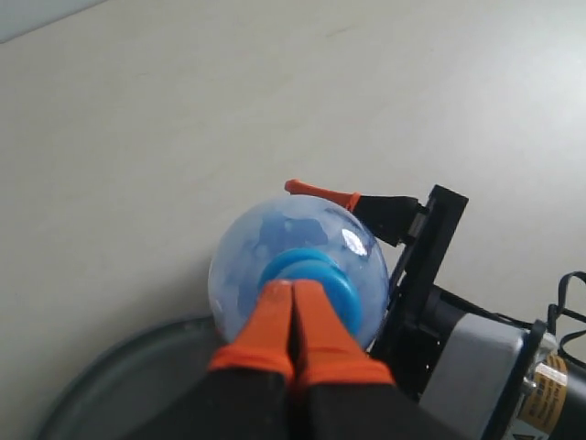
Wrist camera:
Tell me whether the spot at pixel [18, 41] is closer to the camera than the spot at pixel [324, 346]. (Y/N)
N.

What's the depth to the spot at pixel [108, 280]?
34.4 cm.

Compared with the spot at pixel [80, 135], is the spot at pixel [307, 32] closer to the camera? (Y/N)
N.

For this image, determine the depth of the spot at pixel [518, 119].
46.9 cm.

Depth reading at the spot at pixel [527, 373]?
16.2 cm.

